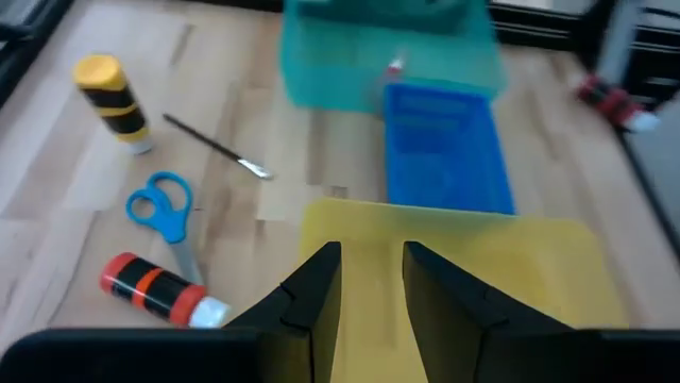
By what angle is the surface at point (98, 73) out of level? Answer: 12°.
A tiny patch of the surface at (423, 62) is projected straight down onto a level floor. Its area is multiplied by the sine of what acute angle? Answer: 88°.
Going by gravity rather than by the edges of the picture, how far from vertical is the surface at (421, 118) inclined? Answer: 10°.
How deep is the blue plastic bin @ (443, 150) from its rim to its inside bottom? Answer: 5.7cm.
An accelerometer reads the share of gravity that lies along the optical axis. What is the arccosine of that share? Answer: 31°.
